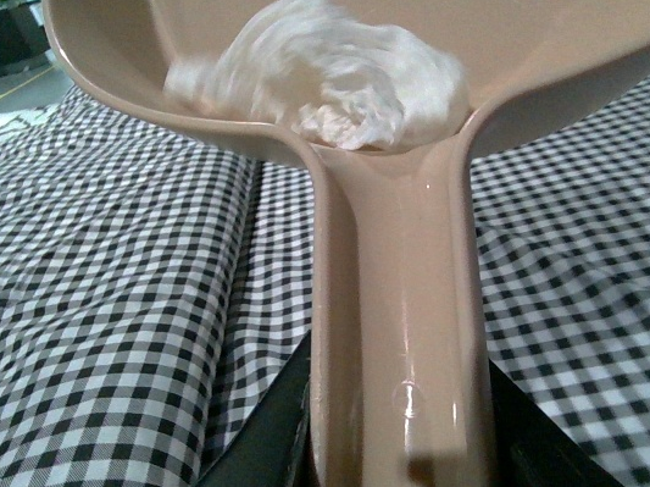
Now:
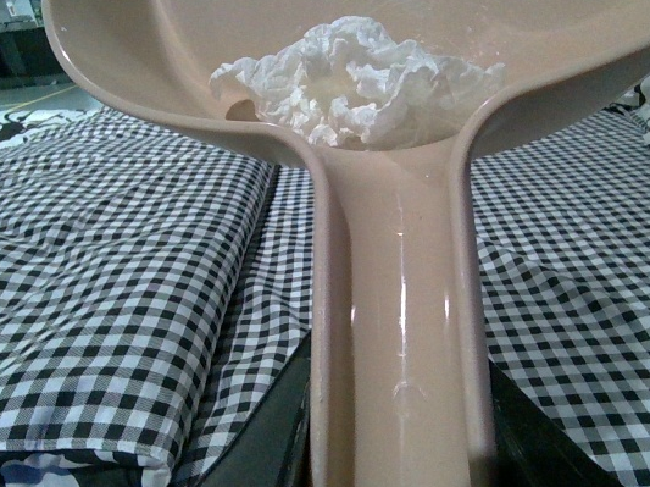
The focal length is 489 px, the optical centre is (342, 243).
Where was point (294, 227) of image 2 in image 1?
[287, 241]
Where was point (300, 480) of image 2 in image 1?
on the gripper
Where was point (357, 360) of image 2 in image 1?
moved
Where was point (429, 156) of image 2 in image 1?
moved
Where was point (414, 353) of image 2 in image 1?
moved
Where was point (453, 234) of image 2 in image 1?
moved
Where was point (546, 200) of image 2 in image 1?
[592, 166]
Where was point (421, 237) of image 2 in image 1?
moved
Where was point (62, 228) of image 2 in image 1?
out of view
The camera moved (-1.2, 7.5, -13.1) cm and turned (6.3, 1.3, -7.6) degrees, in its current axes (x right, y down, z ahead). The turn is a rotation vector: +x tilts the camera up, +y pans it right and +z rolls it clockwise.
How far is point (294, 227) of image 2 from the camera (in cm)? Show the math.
Match in image 1: (287, 241)
Lens distortion: small
With the camera's turn undone = (287, 241) rotated by (-6.3, -1.3, 7.6) degrees = (273, 287)
Disparity in y = 287 − 227 = 60 px
Pixels from centre = 287 − 243 = 44 px
Depth = (focal length × move down − pixels from centre × move ahead) / disparity = (489 × 7.5 − 44 × (-13.1)) / 60 = (3667.5 − (-576.4)) / 60 = 4243.9 / 60 = 70.7 cm
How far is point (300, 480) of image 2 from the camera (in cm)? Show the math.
Match in image 1: it moves with the camera, so can't triangulate
Estimated depth ≈ 7.0 cm
